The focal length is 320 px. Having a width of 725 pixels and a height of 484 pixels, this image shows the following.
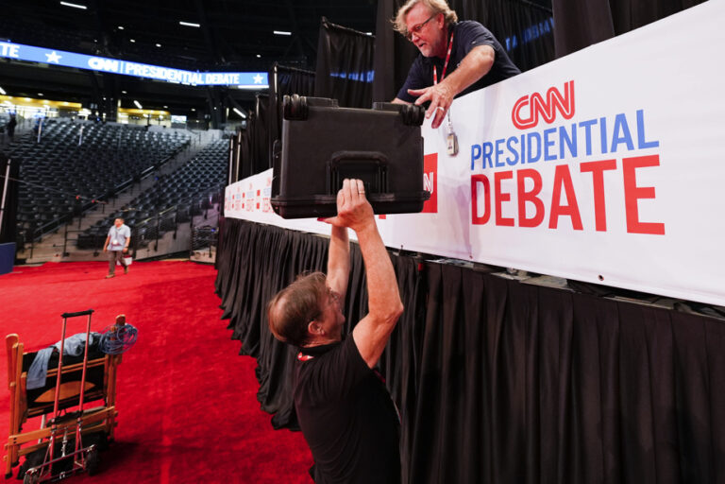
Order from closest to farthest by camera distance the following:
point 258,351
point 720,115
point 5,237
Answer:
point 720,115 → point 258,351 → point 5,237

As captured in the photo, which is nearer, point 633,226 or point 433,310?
point 633,226

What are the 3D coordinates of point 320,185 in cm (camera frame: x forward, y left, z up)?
(81, 11, 14)

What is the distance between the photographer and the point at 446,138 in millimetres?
1229

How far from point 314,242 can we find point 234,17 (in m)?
17.9

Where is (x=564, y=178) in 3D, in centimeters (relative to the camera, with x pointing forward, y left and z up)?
(86, -55, 17)

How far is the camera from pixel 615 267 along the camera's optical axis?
2.55 feet

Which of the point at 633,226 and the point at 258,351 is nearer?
the point at 633,226

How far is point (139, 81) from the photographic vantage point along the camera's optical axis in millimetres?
18203

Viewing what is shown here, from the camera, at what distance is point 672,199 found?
0.68m

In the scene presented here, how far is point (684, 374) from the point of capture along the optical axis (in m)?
0.73

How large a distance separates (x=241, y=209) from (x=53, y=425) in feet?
11.6

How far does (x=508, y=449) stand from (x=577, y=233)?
2.37 feet

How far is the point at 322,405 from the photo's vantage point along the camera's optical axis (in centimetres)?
95

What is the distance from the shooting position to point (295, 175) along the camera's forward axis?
79cm

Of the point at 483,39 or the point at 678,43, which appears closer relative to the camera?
the point at 678,43

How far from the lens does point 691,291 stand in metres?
0.67

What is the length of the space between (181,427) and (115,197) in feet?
42.4

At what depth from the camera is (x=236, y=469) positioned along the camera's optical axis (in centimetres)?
197

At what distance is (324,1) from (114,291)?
14381 millimetres

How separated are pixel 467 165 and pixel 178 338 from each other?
413cm

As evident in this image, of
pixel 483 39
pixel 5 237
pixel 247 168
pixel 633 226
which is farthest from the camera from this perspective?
pixel 5 237

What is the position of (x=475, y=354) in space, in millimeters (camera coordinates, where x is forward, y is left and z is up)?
(1153, -409, -406)
